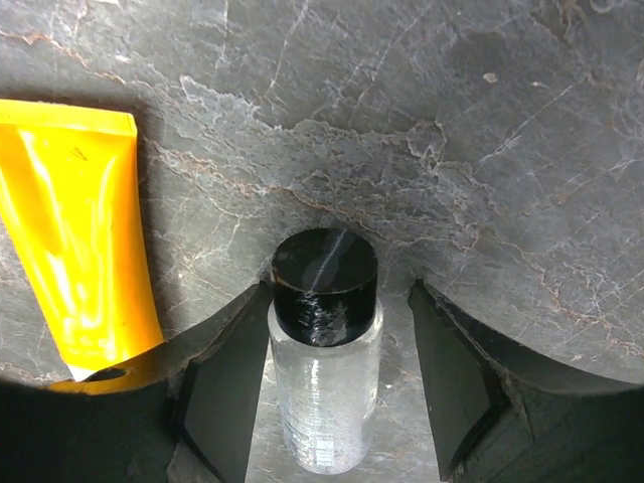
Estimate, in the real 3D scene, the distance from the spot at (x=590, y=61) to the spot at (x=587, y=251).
0.06 meters

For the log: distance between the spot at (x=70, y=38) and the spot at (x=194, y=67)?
0.03 meters

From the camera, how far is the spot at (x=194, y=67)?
0.11 meters

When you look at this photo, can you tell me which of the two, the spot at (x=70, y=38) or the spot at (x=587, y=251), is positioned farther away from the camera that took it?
the spot at (x=587, y=251)

